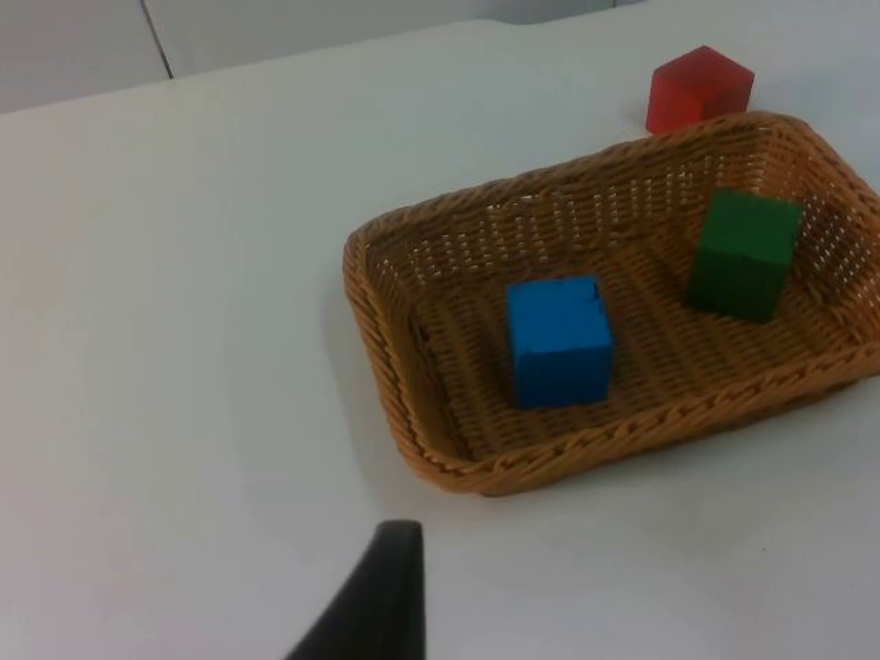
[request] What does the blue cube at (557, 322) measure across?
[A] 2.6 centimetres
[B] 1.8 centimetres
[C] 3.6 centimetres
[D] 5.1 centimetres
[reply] [D] 5.1 centimetres
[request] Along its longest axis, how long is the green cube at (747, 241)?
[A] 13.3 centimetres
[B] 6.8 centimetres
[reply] [B] 6.8 centimetres
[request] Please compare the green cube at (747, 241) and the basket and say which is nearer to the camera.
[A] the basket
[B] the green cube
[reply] [B] the green cube
